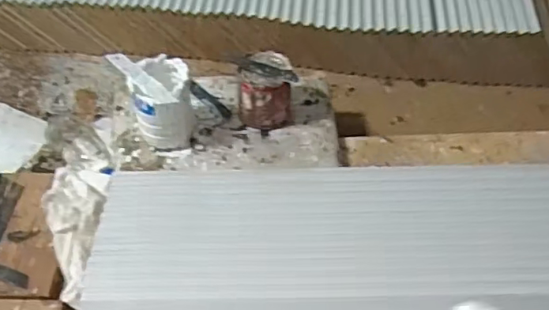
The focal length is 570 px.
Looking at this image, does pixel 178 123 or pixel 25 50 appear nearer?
pixel 178 123

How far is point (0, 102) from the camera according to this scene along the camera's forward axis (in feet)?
2.940

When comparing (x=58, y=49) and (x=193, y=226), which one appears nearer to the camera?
(x=193, y=226)

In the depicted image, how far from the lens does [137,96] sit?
62.5 centimetres

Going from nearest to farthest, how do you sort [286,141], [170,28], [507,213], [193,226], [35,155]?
[193,226] < [507,213] < [286,141] < [35,155] < [170,28]

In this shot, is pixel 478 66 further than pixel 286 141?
Yes

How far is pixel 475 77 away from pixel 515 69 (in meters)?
0.060

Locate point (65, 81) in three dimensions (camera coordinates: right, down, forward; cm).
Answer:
(-34.7, -12.3, 93.9)

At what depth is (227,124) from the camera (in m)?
0.719

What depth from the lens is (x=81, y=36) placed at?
3.116 feet

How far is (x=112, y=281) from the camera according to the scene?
1.763 ft

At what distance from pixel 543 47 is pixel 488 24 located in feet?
0.300

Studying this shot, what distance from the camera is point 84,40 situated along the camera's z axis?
3.142 feet

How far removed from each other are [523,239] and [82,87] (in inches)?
27.32

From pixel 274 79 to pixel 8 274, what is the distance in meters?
0.378

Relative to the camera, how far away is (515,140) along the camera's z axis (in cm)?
75.0

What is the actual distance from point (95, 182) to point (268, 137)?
223 mm

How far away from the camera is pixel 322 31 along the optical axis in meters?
0.880

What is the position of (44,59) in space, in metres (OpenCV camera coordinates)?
(-0.399, -0.165, 0.982)

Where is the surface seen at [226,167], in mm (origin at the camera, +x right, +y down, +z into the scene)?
(-57, 15, 676)

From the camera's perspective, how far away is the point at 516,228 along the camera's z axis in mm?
630

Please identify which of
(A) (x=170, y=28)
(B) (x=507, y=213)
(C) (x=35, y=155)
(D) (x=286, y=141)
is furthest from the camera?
(A) (x=170, y=28)

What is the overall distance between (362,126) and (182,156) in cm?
32.0
